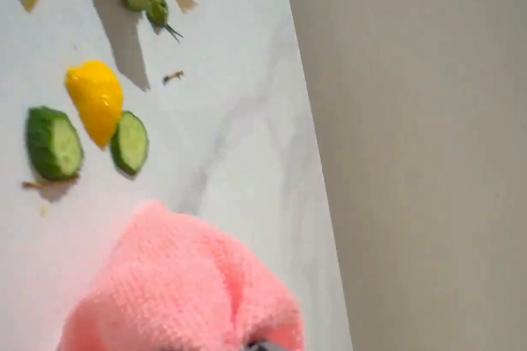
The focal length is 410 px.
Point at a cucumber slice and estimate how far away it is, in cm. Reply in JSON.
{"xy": [55, 151], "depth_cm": 14.9}
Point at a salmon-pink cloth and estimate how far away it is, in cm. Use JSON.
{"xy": [181, 289], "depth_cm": 10.8}
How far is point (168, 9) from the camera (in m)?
0.268
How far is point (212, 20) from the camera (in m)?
0.355
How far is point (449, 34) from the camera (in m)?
0.808
